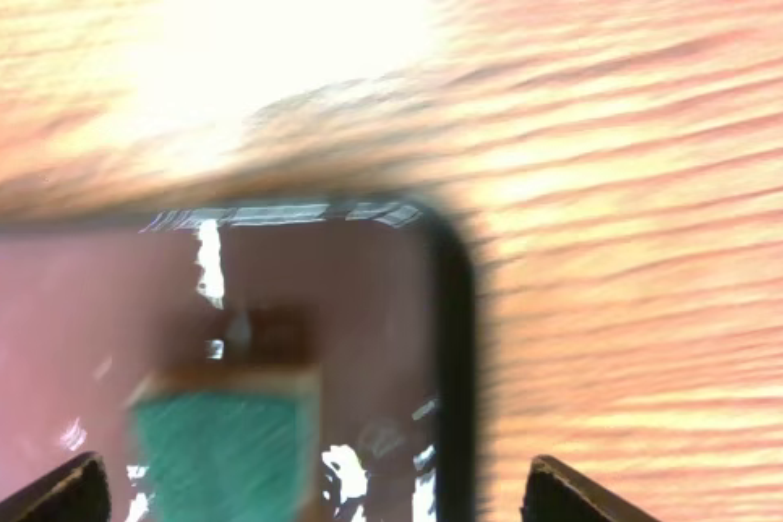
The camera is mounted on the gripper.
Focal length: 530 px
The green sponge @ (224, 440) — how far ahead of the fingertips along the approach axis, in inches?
around 2.3 inches
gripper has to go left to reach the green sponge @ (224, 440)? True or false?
true
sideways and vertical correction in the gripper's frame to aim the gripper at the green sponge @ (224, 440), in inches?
1.1 inches left / 1.6 inches down
